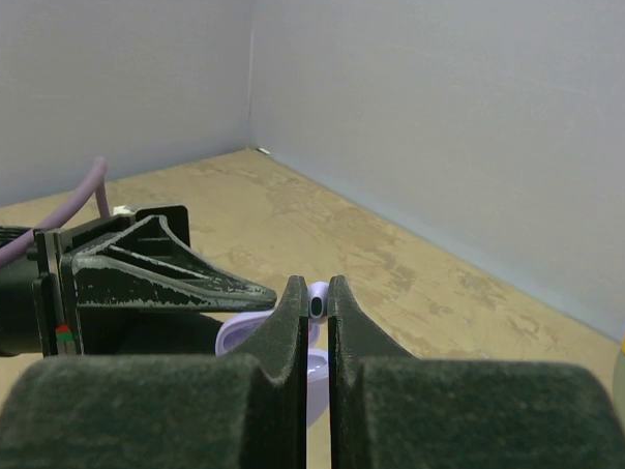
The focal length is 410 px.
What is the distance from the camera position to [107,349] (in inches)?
7.14

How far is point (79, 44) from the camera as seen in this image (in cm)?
55.5

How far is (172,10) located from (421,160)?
0.44 meters

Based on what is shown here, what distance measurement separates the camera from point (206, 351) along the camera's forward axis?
0.18 meters

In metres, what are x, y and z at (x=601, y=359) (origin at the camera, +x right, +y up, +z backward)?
(0.313, -0.135, -0.424)

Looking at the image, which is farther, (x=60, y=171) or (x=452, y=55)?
(x=60, y=171)

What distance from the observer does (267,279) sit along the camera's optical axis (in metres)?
0.48

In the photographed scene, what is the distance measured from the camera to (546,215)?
0.48 m

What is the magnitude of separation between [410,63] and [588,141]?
0.790 feet

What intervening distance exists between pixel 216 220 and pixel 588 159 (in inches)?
18.08

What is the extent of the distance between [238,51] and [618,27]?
1.881ft

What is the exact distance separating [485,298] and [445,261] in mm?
78

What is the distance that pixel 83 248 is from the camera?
0.17 metres

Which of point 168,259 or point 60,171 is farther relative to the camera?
point 60,171

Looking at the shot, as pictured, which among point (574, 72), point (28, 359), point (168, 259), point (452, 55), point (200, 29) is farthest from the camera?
point (200, 29)

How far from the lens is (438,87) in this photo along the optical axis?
0.53m

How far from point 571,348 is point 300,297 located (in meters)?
0.44

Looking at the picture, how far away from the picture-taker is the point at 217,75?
0.73 m

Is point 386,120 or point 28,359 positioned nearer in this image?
point 28,359

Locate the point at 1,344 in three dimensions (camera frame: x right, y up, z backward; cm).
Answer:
(-14.5, -5.1, -19.0)

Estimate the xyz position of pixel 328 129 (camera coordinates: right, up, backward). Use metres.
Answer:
(0.027, 0.176, -0.688)

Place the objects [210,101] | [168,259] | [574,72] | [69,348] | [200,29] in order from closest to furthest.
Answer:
[69,348]
[168,259]
[574,72]
[200,29]
[210,101]

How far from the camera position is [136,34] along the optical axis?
0.60 meters
